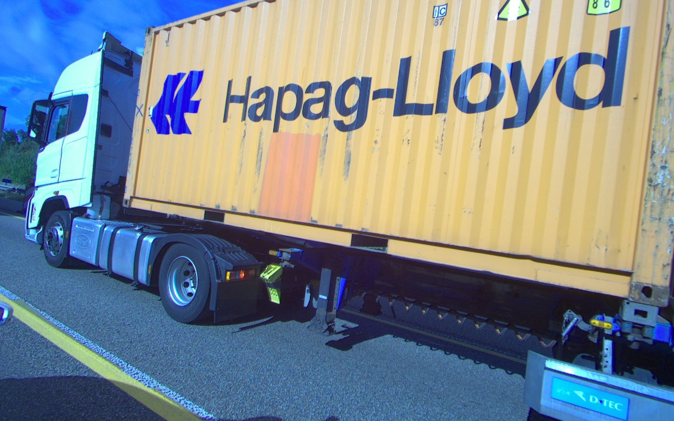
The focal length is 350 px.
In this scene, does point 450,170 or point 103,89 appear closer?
point 450,170

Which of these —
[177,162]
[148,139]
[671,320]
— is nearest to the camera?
[671,320]

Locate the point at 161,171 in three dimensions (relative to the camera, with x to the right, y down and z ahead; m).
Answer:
(-2.40, -0.63, 4.69)

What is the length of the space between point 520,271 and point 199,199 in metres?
3.55

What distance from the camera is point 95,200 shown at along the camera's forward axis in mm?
5431

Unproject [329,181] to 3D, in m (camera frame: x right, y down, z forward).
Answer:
(-0.09, -0.36, 3.29)

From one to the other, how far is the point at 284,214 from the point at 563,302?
274 cm

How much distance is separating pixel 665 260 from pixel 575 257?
439mm

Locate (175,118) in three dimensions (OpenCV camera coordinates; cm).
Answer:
(-219, -131, 465)

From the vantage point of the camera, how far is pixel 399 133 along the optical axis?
2.99m

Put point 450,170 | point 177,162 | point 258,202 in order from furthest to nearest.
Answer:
point 177,162 > point 258,202 > point 450,170

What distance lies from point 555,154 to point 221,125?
3447 mm

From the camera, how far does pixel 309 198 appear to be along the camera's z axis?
3.46 meters

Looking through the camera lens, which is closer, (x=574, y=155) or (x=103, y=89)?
(x=574, y=155)

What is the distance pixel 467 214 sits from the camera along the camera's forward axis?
2.68 meters

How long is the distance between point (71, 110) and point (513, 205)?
7.44 meters

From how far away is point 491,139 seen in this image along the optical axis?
2.57 meters

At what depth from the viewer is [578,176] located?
7.55 feet

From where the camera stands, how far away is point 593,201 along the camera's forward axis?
2.28 meters

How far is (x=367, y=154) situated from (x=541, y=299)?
2.08m

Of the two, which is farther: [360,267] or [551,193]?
[360,267]

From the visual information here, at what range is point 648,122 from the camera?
2158mm

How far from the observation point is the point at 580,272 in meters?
2.29
